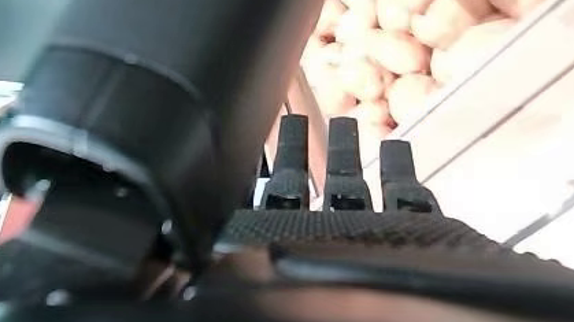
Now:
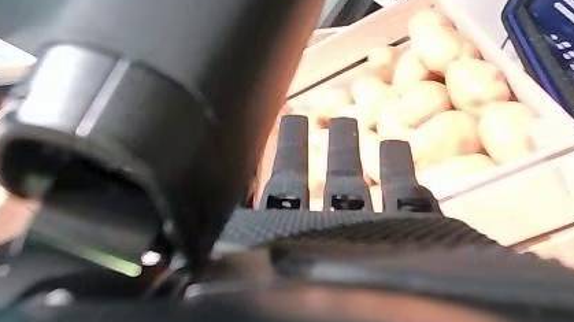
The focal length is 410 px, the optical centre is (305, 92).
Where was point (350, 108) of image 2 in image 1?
[348, 14]
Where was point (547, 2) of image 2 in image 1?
out of view
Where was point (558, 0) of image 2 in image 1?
out of view
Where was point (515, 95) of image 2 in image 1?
out of view
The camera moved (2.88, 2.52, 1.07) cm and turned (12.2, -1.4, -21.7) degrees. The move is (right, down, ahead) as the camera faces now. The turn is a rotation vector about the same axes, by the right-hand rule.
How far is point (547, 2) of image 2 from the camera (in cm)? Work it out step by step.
Same point in image 1: out of view, so can't triangulate
Depth ≈ 67.8 cm
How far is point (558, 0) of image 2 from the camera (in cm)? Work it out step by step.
Same point in image 1: out of view, so can't triangulate
Depth ≈ 67.8 cm
